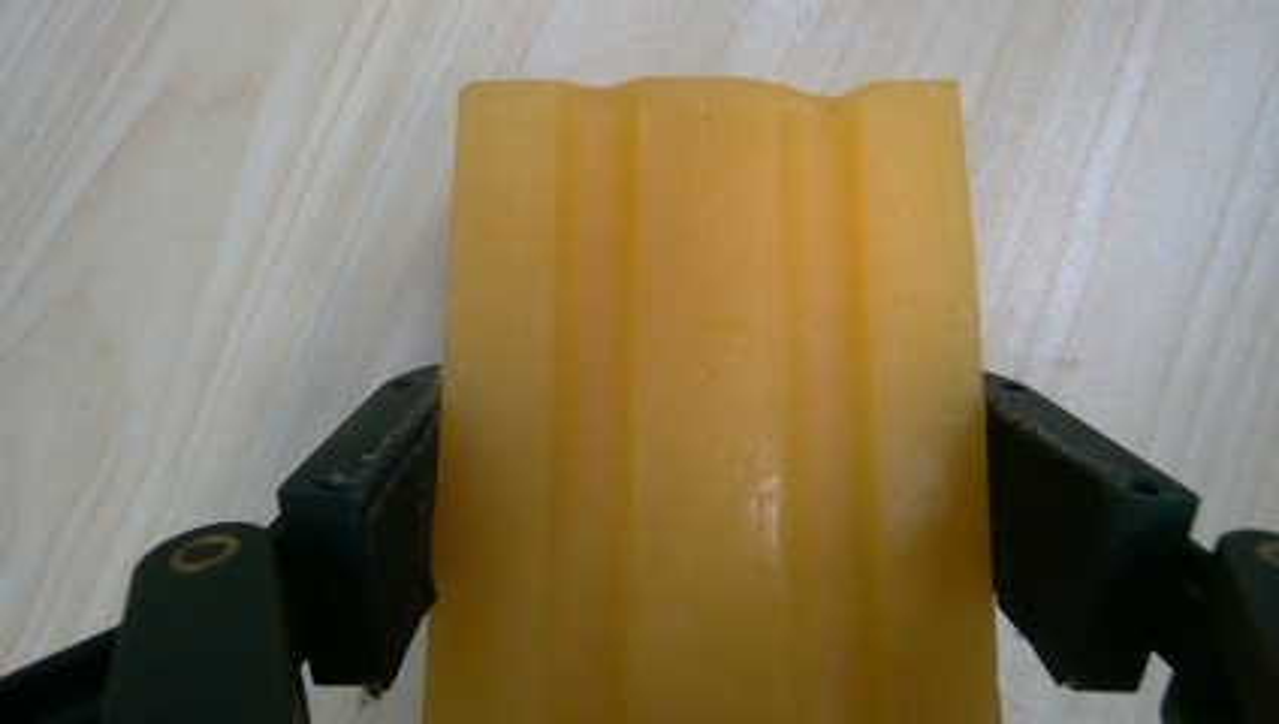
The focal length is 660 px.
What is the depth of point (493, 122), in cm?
8.1
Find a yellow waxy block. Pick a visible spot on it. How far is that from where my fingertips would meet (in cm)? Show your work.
Where the fingertips would meet: pixel (695, 405), depth ~ 11.4 cm
Yellow waxy block: pixel (713, 550), depth ~ 7.3 cm
Ahead = object depth - fingertip depth = 7.3 - 11.4 = -4.1 cm
Right of the fingertips ~ -0.1 cm
Down from the fingertips ~ 1.3 cm
Distance = sqrt(ahead**2 + right**2 + down**2) = sqrt((-4.1)**2 + (-0.1)**2 + 1.3**2) = 4.3 cm
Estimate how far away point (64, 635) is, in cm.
12.0
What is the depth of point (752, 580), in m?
0.072
